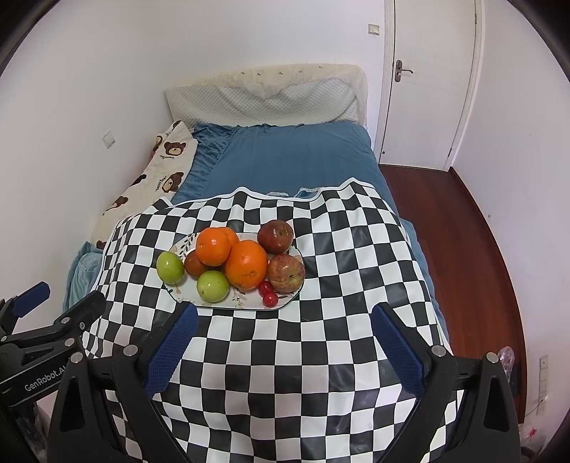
Operator: dist the bear-print pillow at 169,166 to the orange at 212,243 in millimetres?
Robot: 1133
Operator: What's the minimum gripper opening that fits around the red apple at 285,272 in millimetres?
Robot: 63
Operator: Depth comparison between the red apple at 285,272 and the bear-print pillow at 169,166: which is farther?
Robot: bear-print pillow
Operator: How far are the green apple at 169,264 and the red apple at 285,272 from each other in millimetres?
Robot: 207
Operator: Estimate the camera's range to the green apple at 169,264. Report lengths in millimetres.
Robot: 353
